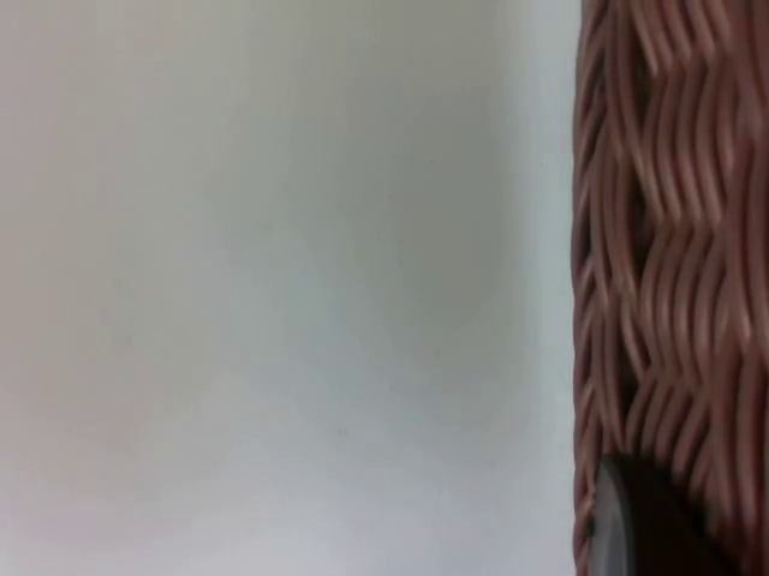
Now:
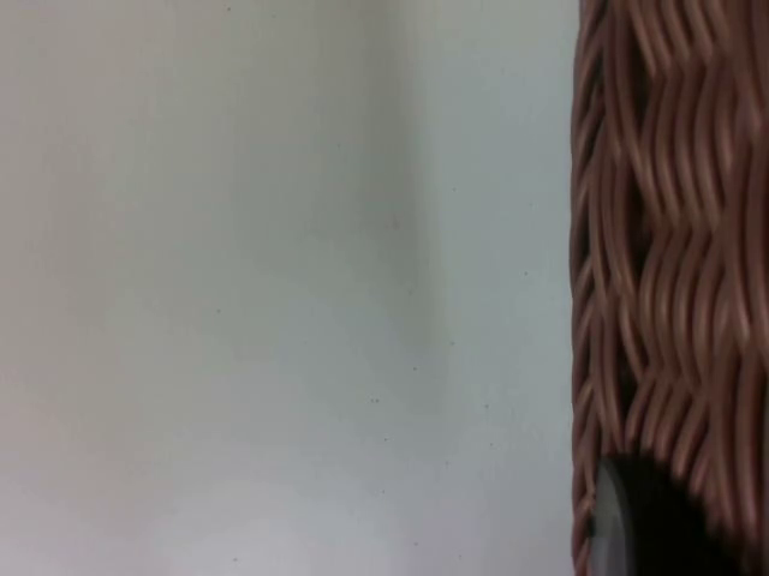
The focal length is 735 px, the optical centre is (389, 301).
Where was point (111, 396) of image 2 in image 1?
out of view
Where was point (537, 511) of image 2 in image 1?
[551, 547]
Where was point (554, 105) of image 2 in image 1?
[558, 41]
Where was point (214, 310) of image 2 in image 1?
[122, 337]
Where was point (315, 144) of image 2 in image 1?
[250, 106]
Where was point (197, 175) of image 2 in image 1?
[86, 157]
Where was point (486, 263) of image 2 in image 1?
[479, 248]
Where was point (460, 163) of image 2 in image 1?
[443, 123]
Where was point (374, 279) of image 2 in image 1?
[337, 279]
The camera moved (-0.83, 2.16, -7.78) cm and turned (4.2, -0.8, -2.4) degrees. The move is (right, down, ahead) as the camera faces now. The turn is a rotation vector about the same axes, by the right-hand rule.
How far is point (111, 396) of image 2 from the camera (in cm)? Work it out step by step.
Same point in image 1: out of view, so can't triangulate
Depth: about 29.5 cm
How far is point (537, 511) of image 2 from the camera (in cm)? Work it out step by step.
Same point in image 1: (551, 547)
Lens distortion: small
Corrected for the turn = (551, 547) rotated by (-4.2, 0.8, 2.4) degrees = (555, 617)
Parallax in y = 617 - 511 = 106 px
Pixels from centre = 617 - 301 = 316 px
Depth = (focal length * move down - pixels from centre * move ahead) / parallax = (735 * 2.16 - 316 * (-7.78)) / 106 = (1587.6 - (-2458.48)) / 106 = 4046.08 / 106 = 38.2 cm
